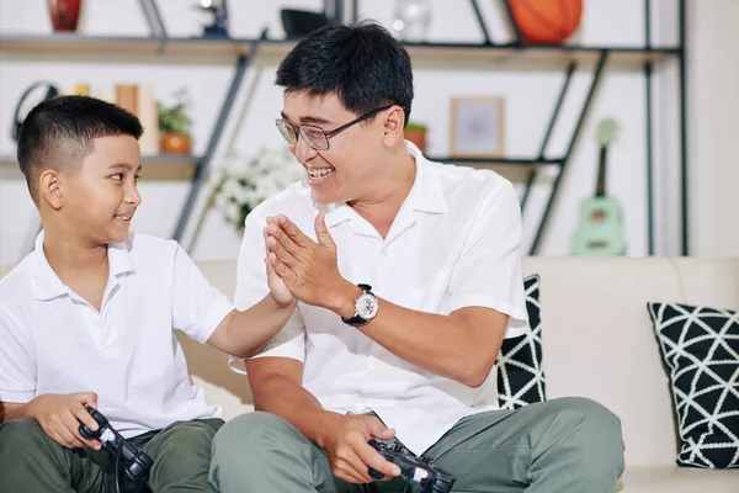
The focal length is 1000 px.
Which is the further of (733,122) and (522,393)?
(733,122)

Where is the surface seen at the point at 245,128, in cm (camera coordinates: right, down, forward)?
(-55, -52, 444)

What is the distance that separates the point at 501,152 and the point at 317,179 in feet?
8.33

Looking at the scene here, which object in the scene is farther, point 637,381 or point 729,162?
point 729,162

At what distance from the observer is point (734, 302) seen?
7.82 feet

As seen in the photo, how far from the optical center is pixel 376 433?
65.1 inches

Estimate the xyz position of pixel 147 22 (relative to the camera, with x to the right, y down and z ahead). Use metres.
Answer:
(-0.96, -0.97, 4.35)

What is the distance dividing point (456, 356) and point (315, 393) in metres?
0.34

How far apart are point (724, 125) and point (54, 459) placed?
3274 mm

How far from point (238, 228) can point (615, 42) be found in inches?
76.5

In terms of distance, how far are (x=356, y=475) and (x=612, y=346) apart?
91 centimetres

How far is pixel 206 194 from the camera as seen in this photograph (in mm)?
4426

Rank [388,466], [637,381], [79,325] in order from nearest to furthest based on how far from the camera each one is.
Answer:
[388,466] → [79,325] → [637,381]

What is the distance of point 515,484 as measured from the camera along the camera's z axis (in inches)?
70.2

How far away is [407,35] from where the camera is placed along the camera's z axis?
4.34 meters

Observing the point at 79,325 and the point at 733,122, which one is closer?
the point at 79,325

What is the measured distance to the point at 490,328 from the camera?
6.12ft

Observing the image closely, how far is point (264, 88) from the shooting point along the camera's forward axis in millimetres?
4438

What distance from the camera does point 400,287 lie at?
6.44 feet

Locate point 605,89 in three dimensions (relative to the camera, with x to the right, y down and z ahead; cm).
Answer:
(109, -72, 463)

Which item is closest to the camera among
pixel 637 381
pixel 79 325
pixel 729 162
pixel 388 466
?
pixel 388 466

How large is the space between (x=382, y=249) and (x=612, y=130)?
8.93ft

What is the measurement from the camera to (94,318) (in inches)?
76.9
